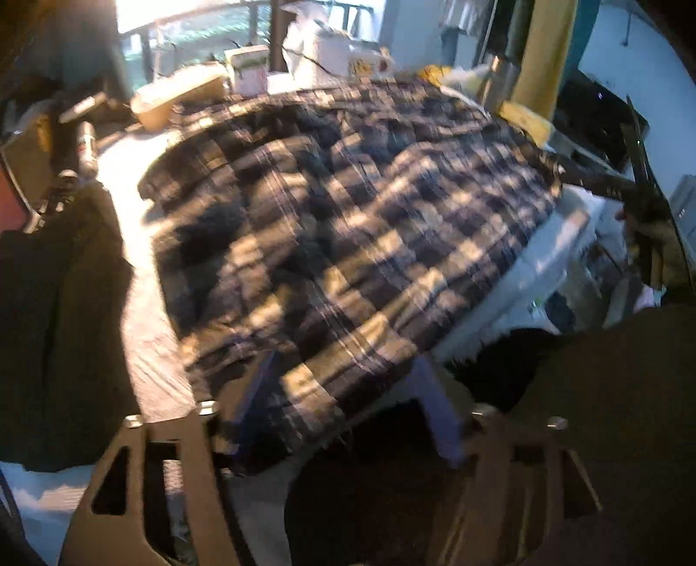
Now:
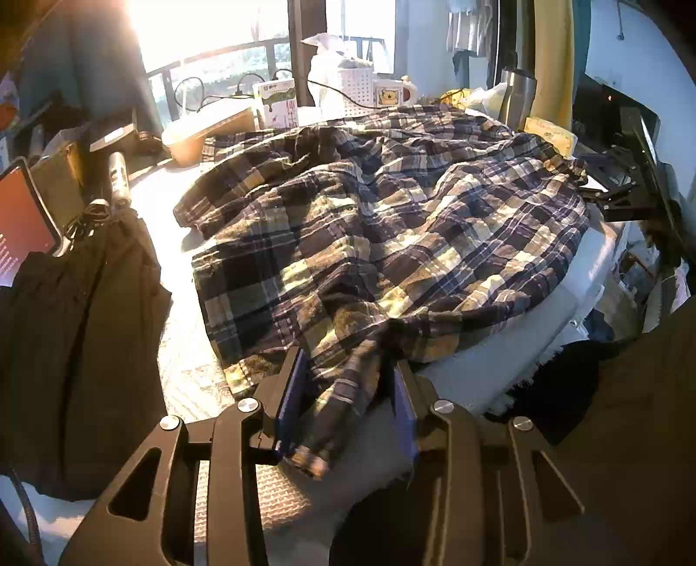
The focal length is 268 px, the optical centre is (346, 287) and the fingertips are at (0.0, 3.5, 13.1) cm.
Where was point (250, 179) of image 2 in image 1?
[211, 154]
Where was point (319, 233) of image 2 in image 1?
[269, 209]
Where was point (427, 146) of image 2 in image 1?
[390, 125]
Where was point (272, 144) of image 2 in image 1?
[234, 120]
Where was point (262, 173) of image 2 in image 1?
[223, 148]
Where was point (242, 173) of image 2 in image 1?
[203, 149]
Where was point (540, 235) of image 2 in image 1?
[491, 226]
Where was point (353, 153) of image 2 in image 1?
[312, 128]
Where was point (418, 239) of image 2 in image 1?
[363, 221]
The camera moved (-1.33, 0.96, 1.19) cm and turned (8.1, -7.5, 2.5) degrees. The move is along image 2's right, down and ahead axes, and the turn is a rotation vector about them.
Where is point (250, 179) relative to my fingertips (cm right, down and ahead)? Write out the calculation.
In image 1: (211, 154)
Lens distortion: too large to triangulate
Depth by eye ≈ 19.3 cm
Right of the camera ≈ -7.7 cm
Down from the camera ≈ -8.7 cm
From the fingertips = (right, down, depth) - fingertips = (-7.7, -8.7, 19.3) - (0.0, 3.5, 13.1) = (-7.7, -12.2, 6.2) cm
If I closed now, would that point be between the fingertips? no
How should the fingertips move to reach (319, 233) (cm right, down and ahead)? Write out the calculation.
In image 1: (269, 209)
Lens distortion: too large to triangulate
Depth by eye ≈ 14.7 cm
Right of the camera = (x - centre x) * depth / focal length = (319 - 346) * 14.7 / 268 = -1.5 cm
Down from the camera = (y - centre y) * depth / focal length = (233 - 287) * 14.7 / 268 = -3.0 cm
From the fingertips = (right, down, depth) - fingertips = (-1.5, -3.0, 14.7) - (0.0, 3.5, 13.1) = (-1.5, -6.5, 1.6) cm
If I closed now, would that point be between the fingertips? no
